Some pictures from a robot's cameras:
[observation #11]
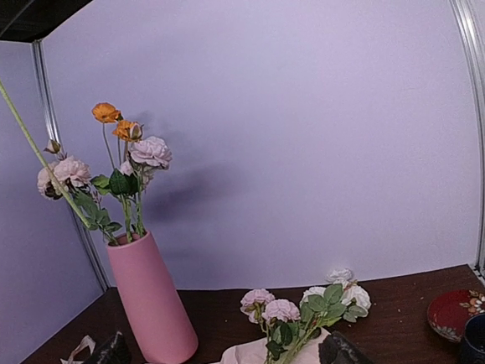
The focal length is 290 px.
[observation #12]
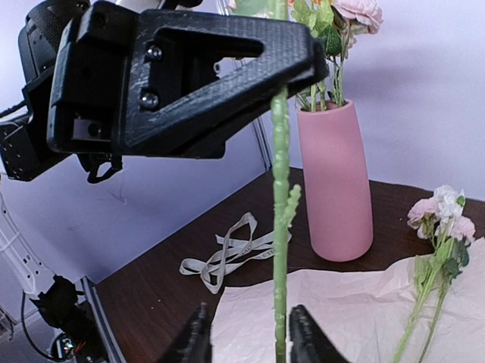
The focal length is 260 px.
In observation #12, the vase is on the right.
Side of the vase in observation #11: left.
